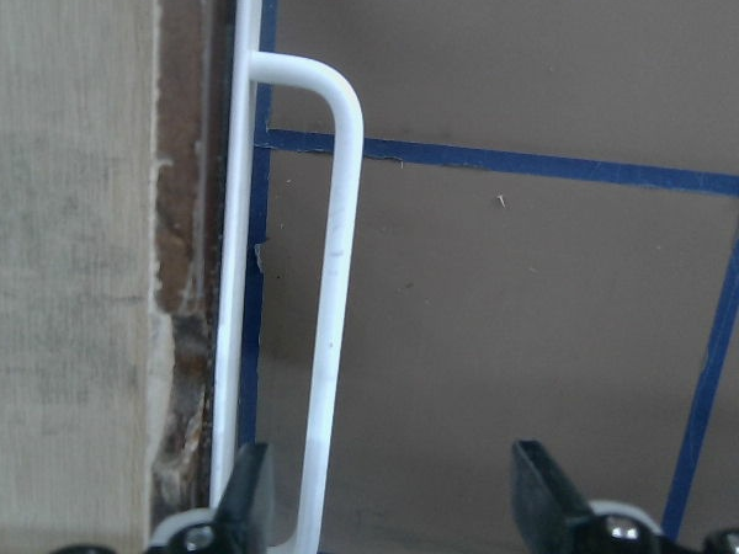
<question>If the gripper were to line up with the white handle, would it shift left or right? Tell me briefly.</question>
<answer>Left, that's it.</answer>
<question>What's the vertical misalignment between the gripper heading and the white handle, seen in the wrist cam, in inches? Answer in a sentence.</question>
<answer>Go 4.2 inches up.</answer>
